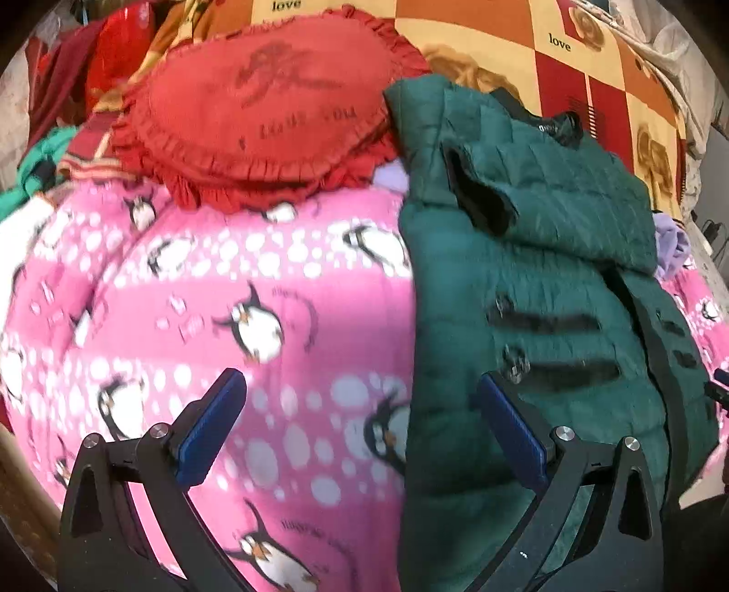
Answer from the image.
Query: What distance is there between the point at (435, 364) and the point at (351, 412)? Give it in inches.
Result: approx. 2.0 in
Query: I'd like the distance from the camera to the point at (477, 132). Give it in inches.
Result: approx. 9.9 in
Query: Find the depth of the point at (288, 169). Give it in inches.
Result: approx. 10.1 in
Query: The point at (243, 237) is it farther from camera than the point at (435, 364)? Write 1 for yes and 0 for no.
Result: 1
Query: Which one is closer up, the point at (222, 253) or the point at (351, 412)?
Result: the point at (351, 412)
